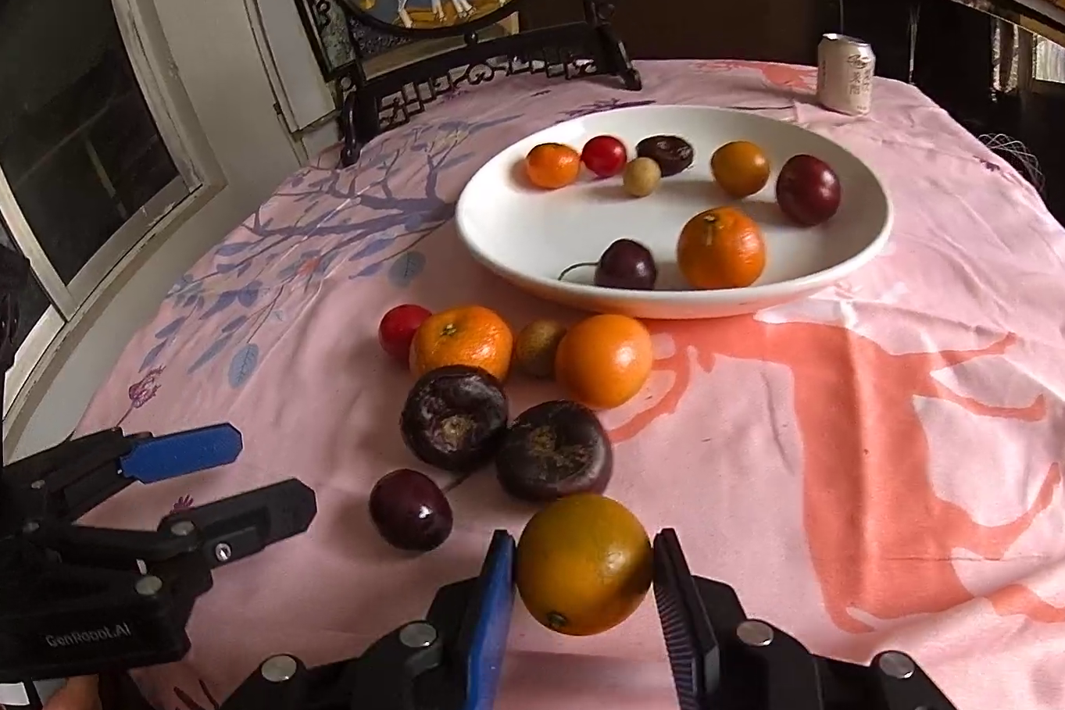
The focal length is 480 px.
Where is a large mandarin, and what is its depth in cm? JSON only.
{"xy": [461, 343], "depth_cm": 18.7}
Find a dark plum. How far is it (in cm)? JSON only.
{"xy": [410, 508], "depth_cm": 15.1}
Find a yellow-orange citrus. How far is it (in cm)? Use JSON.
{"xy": [584, 565], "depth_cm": 10.8}
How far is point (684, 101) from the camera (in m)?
0.427
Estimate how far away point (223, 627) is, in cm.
14.6
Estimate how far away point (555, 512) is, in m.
0.120
